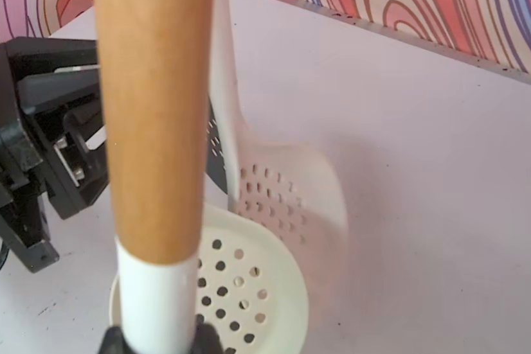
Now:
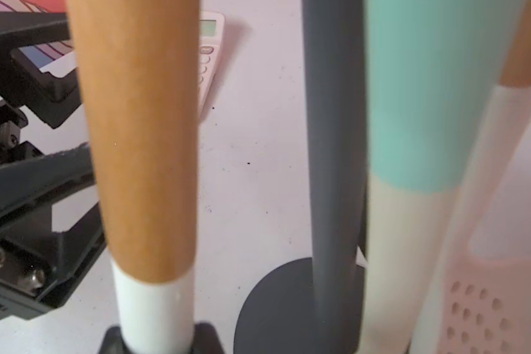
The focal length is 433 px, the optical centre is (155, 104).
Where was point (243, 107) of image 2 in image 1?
hidden
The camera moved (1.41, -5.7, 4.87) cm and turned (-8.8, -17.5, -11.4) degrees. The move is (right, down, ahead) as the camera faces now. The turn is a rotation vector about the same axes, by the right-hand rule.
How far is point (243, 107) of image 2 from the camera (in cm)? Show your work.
Match in image 1: hidden, so can't triangulate
Depth by eye ~ 49.1 cm
